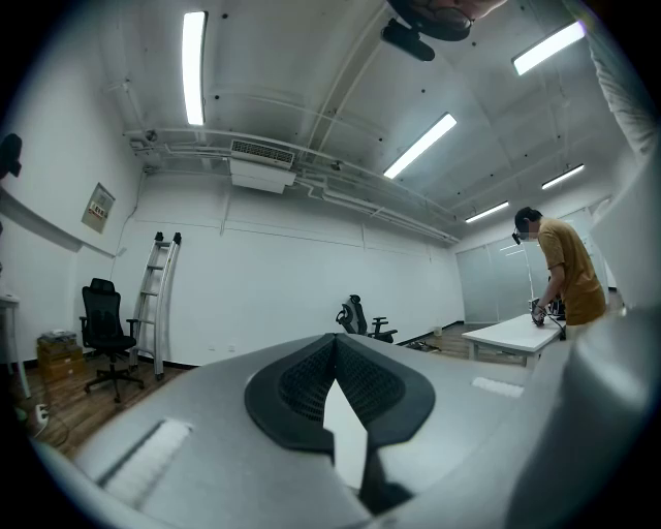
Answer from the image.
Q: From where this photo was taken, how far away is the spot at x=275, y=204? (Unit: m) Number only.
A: 6.134
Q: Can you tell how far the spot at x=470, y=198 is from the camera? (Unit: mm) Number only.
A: 7969
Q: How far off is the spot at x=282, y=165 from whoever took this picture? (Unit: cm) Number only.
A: 464.2
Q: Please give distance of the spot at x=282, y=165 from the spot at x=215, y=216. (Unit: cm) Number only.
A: 320.0
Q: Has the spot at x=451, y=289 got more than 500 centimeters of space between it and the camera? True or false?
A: True.
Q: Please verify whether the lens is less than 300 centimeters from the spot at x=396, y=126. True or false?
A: False.
